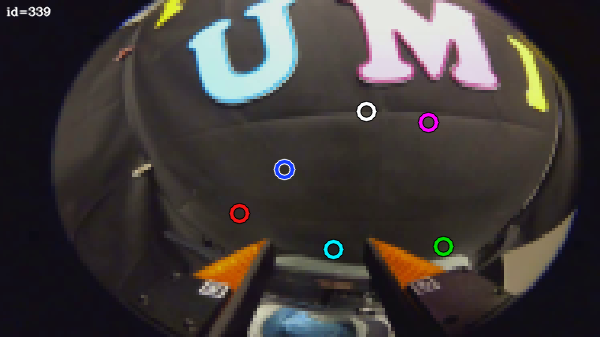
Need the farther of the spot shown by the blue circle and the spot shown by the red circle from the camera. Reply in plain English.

Of the spot shown by the blue circle and the spot shown by the red circle, the one sitting further away is the spot shown by the red circle.

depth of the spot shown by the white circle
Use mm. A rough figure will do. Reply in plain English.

From the viewpoint of this photo, the spot shown by the white circle is 337 millimeters away.

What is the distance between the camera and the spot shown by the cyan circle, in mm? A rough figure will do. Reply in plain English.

From the look of it, the spot shown by the cyan circle is 633 millimeters from the camera.

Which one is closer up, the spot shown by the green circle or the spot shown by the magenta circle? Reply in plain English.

Comparing how far the spot shown by the green circle and the spot shown by the magenta circle are from the camera, the nearer is the spot shown by the magenta circle.

